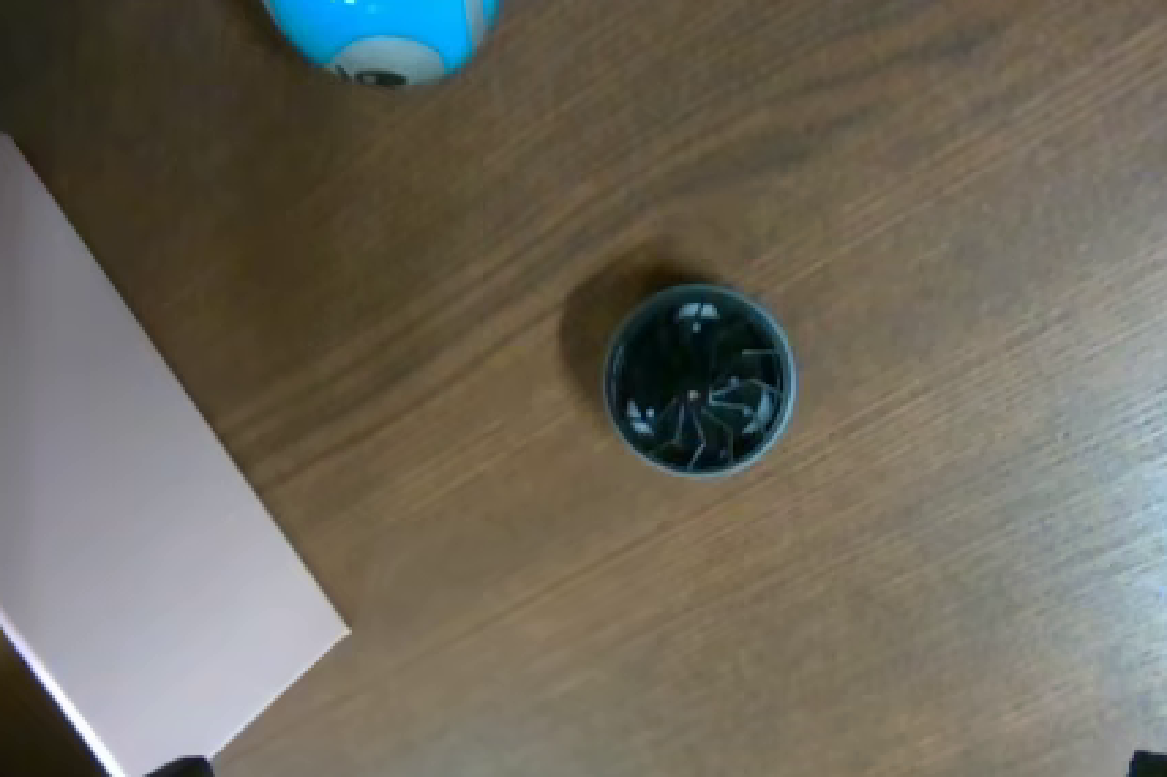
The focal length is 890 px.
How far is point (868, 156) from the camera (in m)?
0.239
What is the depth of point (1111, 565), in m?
0.259
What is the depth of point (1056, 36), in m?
0.225
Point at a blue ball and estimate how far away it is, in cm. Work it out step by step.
Position in the image: (388, 39)
Edge pixels: (293, 42), (481, 42)
Size in pixels = 481 - 293 = 188 px
Real size ≈ 4.4 cm
Distance from the camera = focal length * real size / size in pixels = 890 * 4.4 / 188 = 20.8 cm
